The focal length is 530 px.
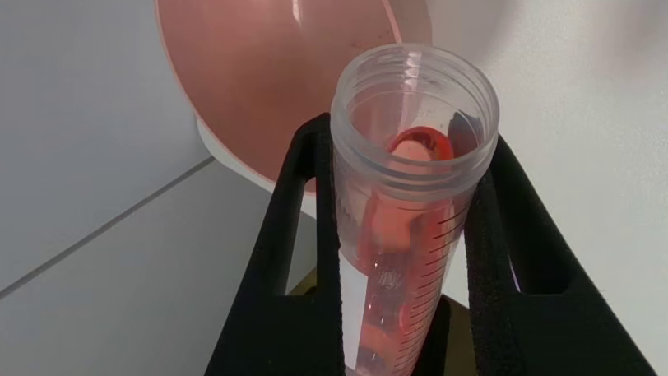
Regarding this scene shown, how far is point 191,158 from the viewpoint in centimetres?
45.6

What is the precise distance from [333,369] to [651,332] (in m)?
0.288

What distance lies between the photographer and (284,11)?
0.965 ft

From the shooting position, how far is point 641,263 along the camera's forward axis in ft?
0.894

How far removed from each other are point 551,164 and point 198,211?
1.092 feet

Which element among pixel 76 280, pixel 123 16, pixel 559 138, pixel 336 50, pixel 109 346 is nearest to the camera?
pixel 559 138

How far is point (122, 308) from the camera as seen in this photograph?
0.479m

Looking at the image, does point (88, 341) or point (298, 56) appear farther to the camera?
point (88, 341)

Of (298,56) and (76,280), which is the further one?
(76,280)

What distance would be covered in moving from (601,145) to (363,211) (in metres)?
0.190

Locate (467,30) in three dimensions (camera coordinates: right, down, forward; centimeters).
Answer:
(6.8, -8.0, 26.3)

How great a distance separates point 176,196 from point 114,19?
0.581 ft

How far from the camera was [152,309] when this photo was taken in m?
0.523

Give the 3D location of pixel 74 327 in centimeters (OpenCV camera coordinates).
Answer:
(-20.6, 11.0, 43.6)

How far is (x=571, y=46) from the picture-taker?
9.28 inches

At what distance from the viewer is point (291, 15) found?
0.969ft

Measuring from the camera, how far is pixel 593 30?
0.742ft

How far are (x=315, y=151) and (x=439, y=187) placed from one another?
32mm

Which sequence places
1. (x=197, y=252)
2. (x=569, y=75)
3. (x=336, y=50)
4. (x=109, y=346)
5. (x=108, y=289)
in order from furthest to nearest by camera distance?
(x=197, y=252)
(x=109, y=346)
(x=108, y=289)
(x=336, y=50)
(x=569, y=75)

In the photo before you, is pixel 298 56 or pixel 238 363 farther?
pixel 298 56

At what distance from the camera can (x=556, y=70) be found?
246 mm

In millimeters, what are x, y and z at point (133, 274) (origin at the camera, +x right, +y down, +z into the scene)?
(-172, 73, 468)

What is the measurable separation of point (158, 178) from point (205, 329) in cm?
27.8
